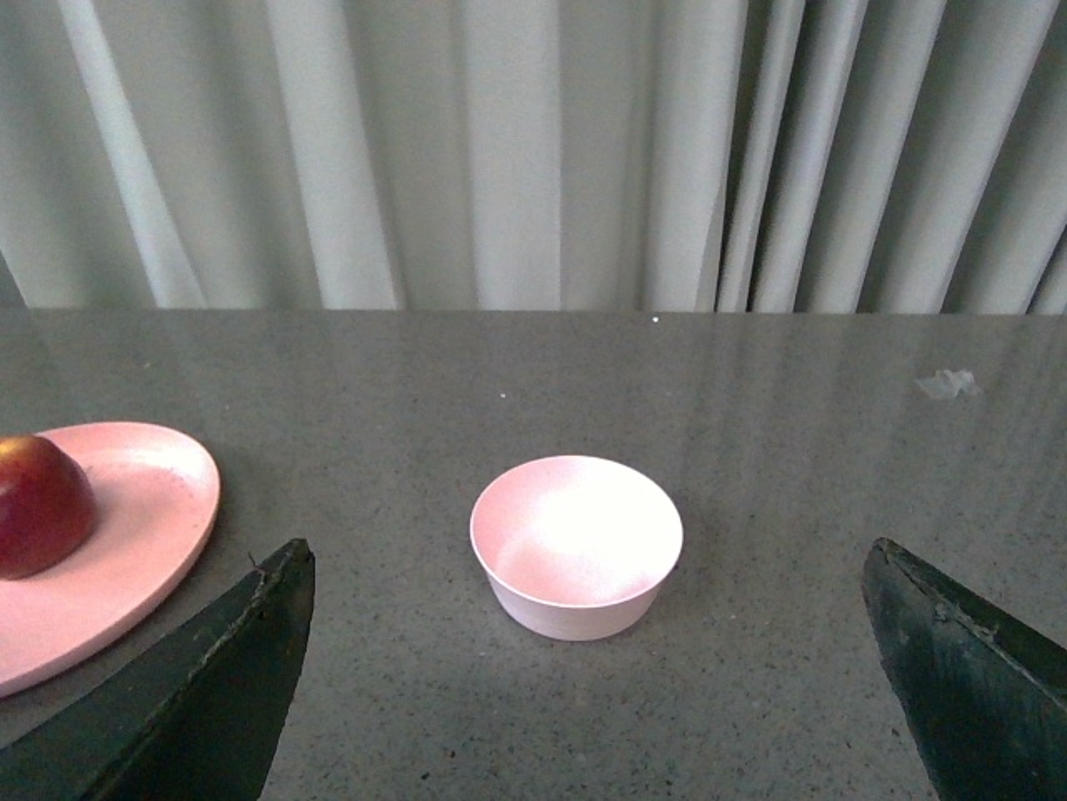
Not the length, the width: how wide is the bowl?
Looks like 11.9 centimetres.
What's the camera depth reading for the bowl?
Around 42.4 centimetres.
